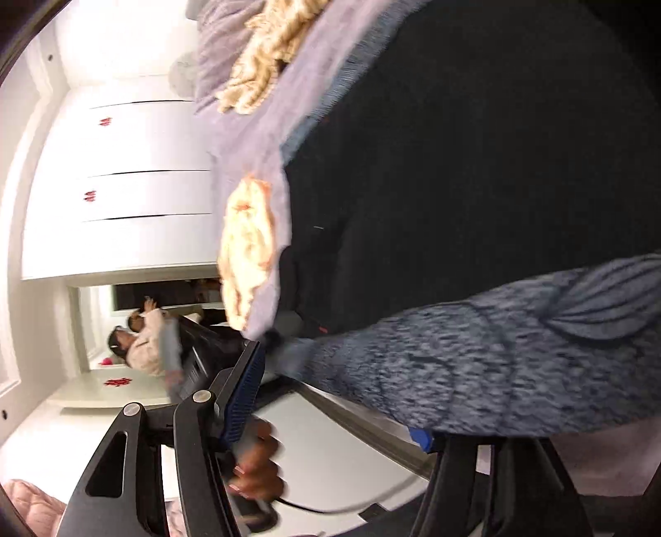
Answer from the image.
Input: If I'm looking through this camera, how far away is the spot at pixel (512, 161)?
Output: 10.1 centimetres
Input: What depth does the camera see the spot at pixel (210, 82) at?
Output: 67.4 centimetres
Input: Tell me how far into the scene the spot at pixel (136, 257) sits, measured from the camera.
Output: 153.1 centimetres
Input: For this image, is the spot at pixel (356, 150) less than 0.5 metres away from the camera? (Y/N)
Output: Y
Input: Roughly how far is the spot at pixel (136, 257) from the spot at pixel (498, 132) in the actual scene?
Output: 209.5 centimetres
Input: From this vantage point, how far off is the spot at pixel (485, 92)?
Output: 10.5 centimetres
